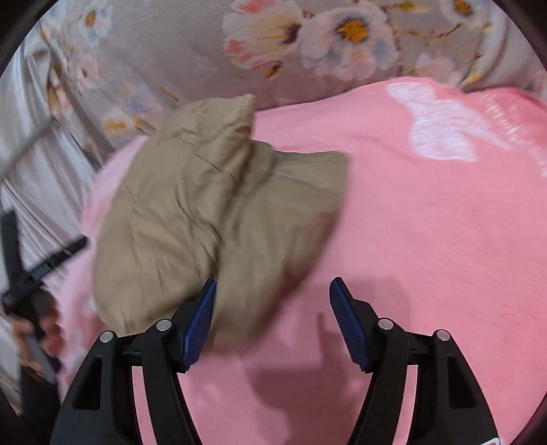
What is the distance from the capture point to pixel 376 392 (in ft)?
0.137

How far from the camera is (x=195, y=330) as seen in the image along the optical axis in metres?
0.075

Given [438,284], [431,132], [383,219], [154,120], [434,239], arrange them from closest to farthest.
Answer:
[438,284] < [434,239] < [383,219] < [431,132] < [154,120]

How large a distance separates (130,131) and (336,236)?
29.19 inches

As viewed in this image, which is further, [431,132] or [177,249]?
[431,132]

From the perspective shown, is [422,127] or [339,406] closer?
[339,406]

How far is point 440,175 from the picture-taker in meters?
0.196

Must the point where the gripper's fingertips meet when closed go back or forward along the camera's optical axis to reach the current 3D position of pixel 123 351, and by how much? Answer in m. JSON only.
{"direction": "back", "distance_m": 0.073}

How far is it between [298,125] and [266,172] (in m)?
0.202

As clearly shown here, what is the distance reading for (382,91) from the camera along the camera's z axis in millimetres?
346

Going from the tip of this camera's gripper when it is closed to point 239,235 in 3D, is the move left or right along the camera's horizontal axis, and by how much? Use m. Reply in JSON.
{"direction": "left", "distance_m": 0.028}

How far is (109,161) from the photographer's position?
553 mm

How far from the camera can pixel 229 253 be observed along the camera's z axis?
0.153 m

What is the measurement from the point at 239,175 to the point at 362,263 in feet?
0.446

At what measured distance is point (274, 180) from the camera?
194 millimetres

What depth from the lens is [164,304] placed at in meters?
0.130

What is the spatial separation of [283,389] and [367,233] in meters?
0.163

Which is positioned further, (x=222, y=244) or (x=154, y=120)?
(x=154, y=120)

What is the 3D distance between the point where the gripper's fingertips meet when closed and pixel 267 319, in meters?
0.069

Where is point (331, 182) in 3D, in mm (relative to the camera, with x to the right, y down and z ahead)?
(56, -47, 201)

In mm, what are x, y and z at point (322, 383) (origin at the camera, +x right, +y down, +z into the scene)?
(37, 120, 131)

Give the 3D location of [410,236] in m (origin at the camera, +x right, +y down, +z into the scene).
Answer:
(0.132, 0.006, 0.175)

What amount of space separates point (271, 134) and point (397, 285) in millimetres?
330

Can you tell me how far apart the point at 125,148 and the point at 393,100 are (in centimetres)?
81.0

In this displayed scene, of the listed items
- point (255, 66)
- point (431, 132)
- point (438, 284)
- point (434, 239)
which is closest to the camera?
point (438, 284)

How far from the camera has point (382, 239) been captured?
0.611ft

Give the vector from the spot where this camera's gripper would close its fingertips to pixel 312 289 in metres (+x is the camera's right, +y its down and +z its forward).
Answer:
(0.032, 0.017, 0.055)
